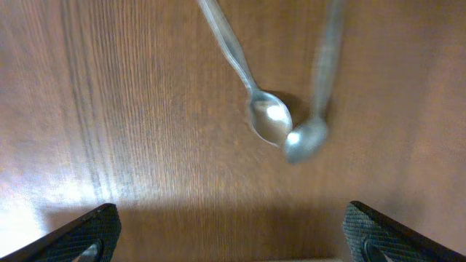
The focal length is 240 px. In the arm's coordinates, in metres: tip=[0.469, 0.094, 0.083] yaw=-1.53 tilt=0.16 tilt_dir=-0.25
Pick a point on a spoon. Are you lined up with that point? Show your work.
Spoon: at (306, 137)
Where the gripper would land: (227, 139)
Gap right in the picture ≈ 0.062 m
Gap up in the picture ≈ 0.000 m
Picture right, in the arm's axes = (cos(yaw), sin(yaw)) = (cos(-1.53), sin(-1.53)) = (0.041, -0.999)
Picture up, in the arm's axes = (-sin(yaw), cos(yaw)) = (0.999, 0.041)
Move = gap right × picture right + gap up × picture up = 0.062 × (0.041, -0.999) + 0.000 × (0.999, 0.041) = (0.003, -0.062) m
Goal = tip + move = (0.469, 0.094) + (0.003, -0.062) = (0.472, 0.032) m
Distance to move = √(0.003² + (-0.062)²) = 0.062 m
Lined up (within 0.02 m)? 0.062 ≥ 0.02, so no
